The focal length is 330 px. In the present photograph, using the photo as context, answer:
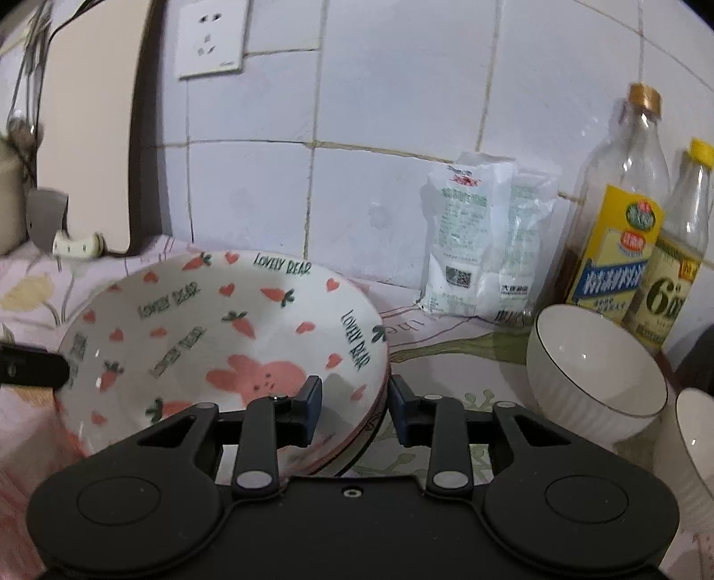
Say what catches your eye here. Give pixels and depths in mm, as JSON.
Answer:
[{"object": "white plastic packet", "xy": [482, 241], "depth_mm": 256}, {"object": "ribbed bowl", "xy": [594, 370], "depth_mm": 214}]

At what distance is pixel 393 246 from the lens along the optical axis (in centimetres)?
32.5

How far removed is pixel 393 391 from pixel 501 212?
0.204 m

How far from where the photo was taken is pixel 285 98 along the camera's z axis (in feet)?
0.870

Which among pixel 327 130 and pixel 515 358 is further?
pixel 327 130

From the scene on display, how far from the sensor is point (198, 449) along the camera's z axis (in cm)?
6.7

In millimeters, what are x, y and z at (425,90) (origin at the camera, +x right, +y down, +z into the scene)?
(64, -189, 237)

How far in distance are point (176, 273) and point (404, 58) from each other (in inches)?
10.32

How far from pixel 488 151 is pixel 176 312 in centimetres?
29.1

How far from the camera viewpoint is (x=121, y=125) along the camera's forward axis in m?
0.261

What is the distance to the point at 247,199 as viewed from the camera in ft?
1.088

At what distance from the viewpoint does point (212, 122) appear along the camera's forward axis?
289 mm

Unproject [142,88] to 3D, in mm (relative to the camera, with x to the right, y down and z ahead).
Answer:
(-230, -244, 252)

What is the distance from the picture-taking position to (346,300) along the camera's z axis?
22.5 cm

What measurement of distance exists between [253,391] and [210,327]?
67 mm

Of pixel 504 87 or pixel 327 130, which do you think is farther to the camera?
pixel 327 130

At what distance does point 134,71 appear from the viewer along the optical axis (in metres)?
0.231

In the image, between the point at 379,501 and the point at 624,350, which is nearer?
the point at 379,501
